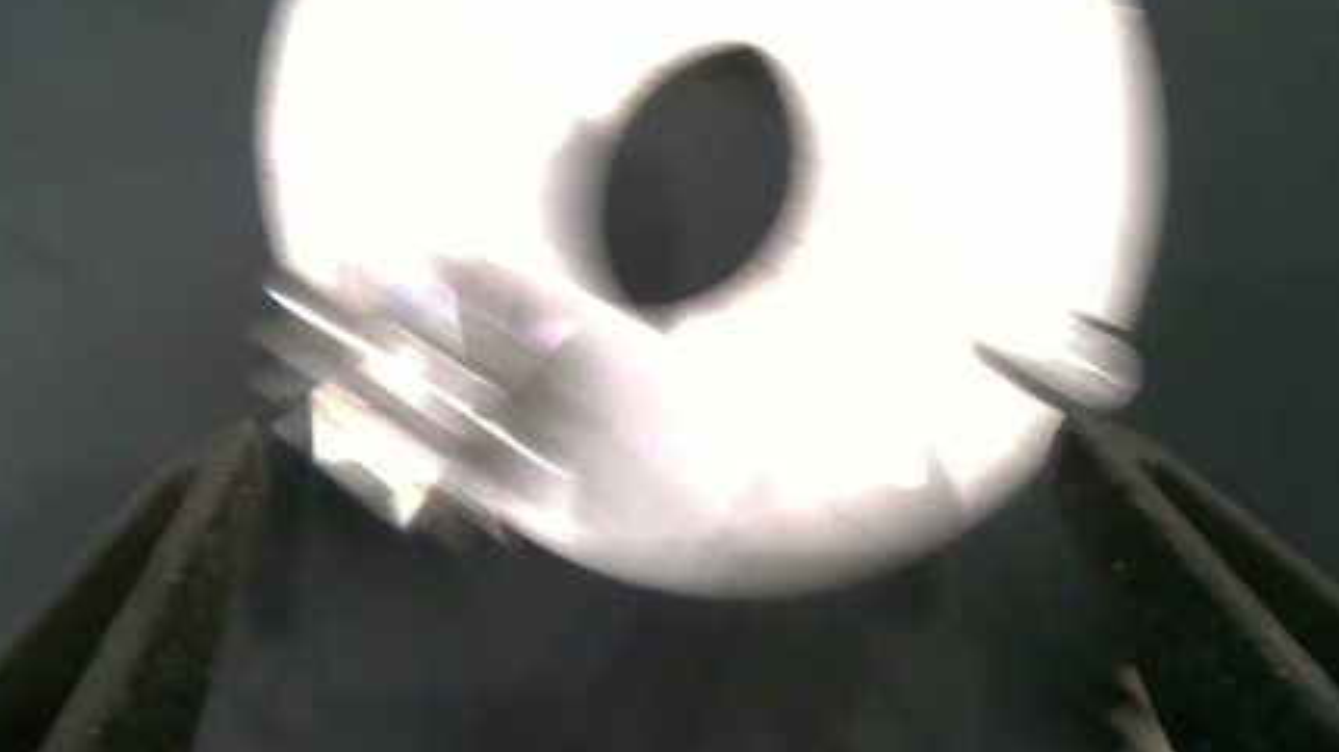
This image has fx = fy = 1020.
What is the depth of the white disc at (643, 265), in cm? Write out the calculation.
Real size ≈ 15.7 cm
Edge pixels: (285, 265), (1147, 265)
Size in the image = 1147 - 285 = 862 px
Depth = focal length × real size / size in the image = 1020 × 15.7 / 862 = 18.6 cm
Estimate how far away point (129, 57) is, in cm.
17.7
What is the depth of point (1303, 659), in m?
0.085
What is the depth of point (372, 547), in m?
0.199
